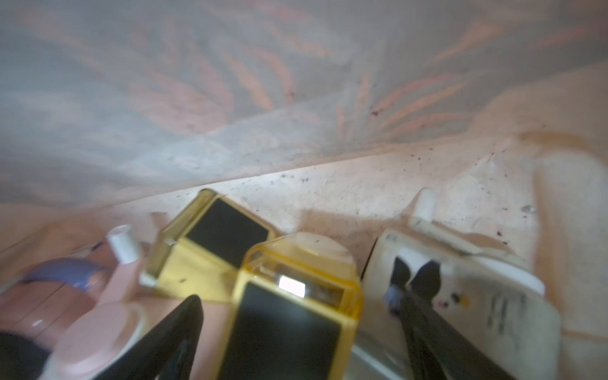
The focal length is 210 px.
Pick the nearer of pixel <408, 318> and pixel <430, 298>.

pixel <408, 318>

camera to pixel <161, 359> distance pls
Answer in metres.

0.070 metres

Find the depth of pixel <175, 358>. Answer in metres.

0.080 metres

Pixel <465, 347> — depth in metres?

0.064 metres

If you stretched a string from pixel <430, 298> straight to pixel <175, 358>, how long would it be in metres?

0.118 metres

